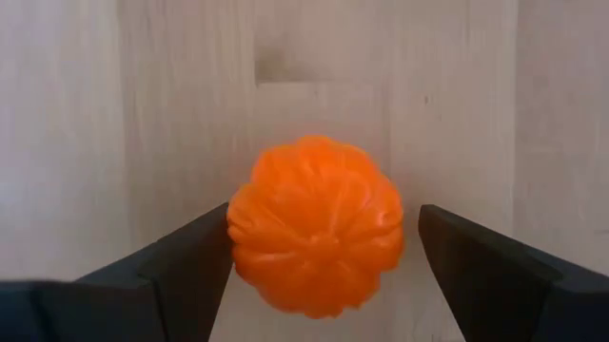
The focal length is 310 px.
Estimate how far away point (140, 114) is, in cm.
10.8
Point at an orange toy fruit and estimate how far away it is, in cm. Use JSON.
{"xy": [316, 208], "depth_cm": 8.1}
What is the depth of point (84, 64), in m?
0.106
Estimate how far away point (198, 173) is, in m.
0.110
